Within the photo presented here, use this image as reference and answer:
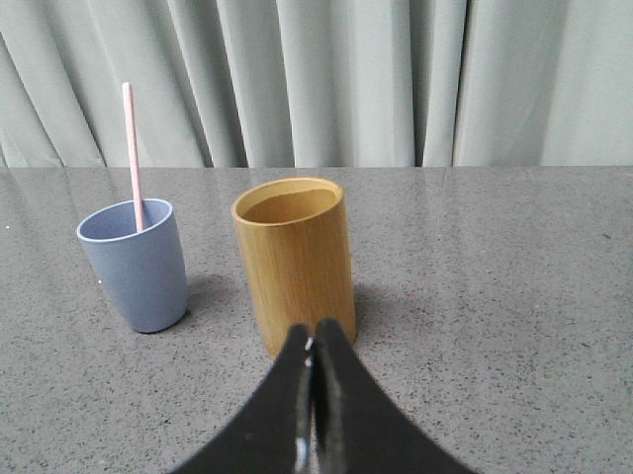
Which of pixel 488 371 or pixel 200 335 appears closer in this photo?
pixel 488 371

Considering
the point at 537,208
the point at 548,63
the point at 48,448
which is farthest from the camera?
the point at 548,63

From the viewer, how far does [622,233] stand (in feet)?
1.619

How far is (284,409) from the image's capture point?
0.076m

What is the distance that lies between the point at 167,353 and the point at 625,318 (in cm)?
37.2

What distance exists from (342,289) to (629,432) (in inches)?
7.80

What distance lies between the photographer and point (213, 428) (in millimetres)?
340

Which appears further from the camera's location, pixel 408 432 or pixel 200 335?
pixel 200 335

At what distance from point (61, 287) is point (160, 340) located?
0.175 m

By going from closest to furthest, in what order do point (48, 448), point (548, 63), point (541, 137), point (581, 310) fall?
point (48, 448) → point (581, 310) → point (548, 63) → point (541, 137)

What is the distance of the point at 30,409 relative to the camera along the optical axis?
376 mm

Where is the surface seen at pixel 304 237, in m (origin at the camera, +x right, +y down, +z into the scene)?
(-0.006, 0.008, 0.321)

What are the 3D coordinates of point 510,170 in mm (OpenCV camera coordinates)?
(266, -74, 660)

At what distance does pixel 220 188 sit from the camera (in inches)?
28.77

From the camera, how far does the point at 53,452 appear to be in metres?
0.338

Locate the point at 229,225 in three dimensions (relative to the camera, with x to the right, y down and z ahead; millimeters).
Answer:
(-106, 0, 615)

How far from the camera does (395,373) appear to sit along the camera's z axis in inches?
14.32

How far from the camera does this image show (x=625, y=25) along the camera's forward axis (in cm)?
56.9

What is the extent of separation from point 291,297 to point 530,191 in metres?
0.394

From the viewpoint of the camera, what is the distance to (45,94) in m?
0.824

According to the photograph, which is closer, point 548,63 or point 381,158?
point 548,63

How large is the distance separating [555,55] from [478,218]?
248 mm

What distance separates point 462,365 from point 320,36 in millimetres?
500
